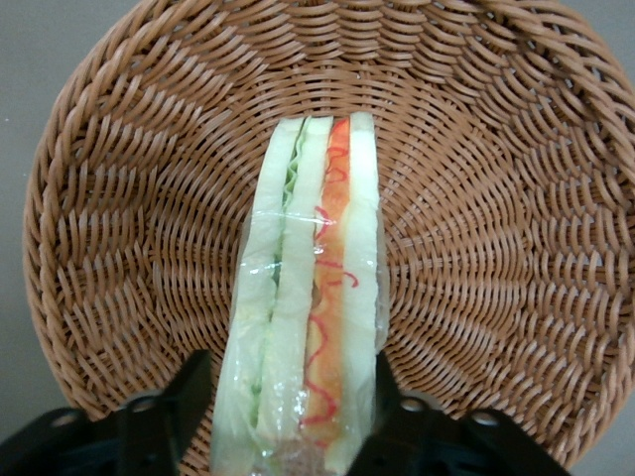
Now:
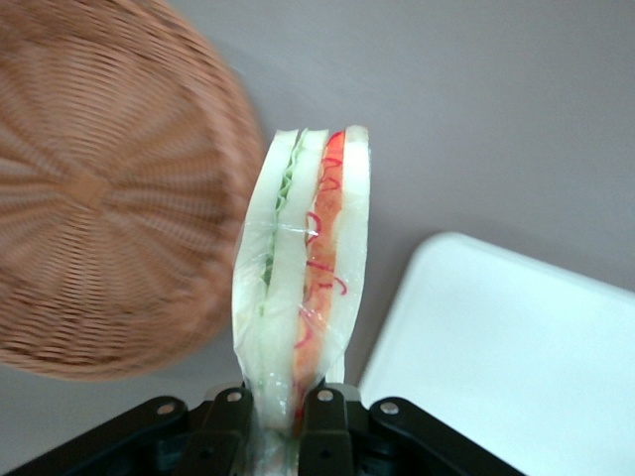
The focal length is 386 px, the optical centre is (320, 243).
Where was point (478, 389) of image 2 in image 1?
out of view
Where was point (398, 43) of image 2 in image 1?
out of view
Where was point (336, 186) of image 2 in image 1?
moved
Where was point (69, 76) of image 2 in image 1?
[383, 125]
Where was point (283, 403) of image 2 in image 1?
moved
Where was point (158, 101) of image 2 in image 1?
[486, 194]
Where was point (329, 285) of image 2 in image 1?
moved
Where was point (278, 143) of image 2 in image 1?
moved
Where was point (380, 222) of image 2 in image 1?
out of view
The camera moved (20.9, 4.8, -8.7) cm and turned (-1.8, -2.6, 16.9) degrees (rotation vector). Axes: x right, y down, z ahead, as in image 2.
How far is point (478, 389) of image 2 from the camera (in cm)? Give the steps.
In image 1: out of view, so can't triangulate
Depth ~ 36.3 cm
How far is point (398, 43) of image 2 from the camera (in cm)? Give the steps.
In image 1: out of view, so can't triangulate
Depth ~ 29.3 cm
